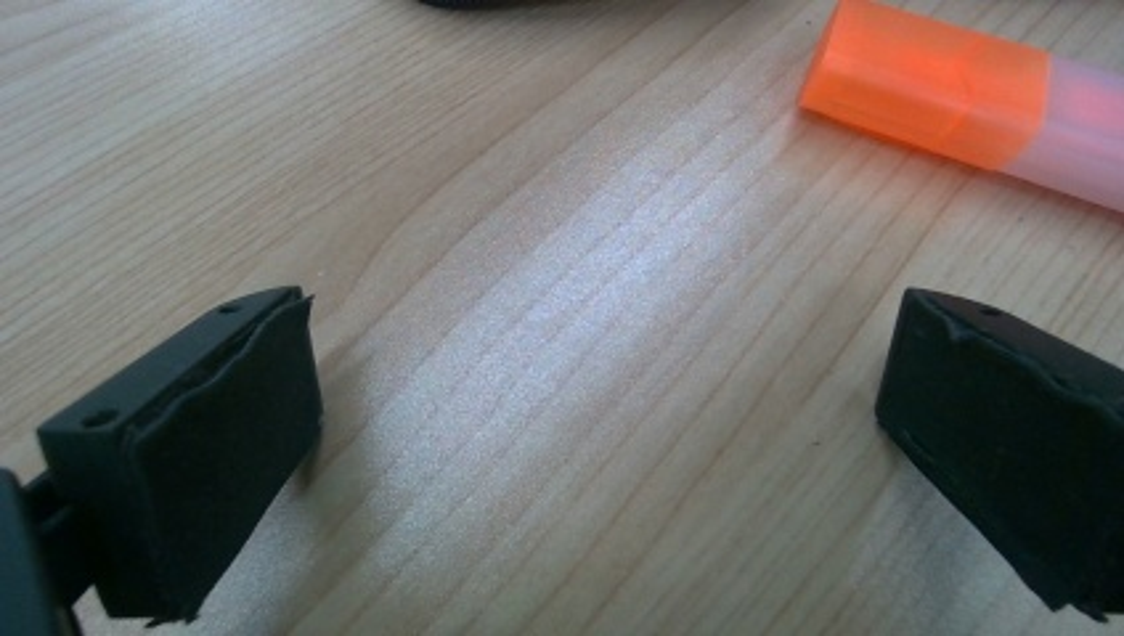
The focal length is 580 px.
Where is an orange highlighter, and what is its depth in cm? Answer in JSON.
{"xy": [958, 91], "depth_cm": 10.5}
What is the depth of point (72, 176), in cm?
11.4
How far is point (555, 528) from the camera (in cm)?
9.0
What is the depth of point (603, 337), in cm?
10.2
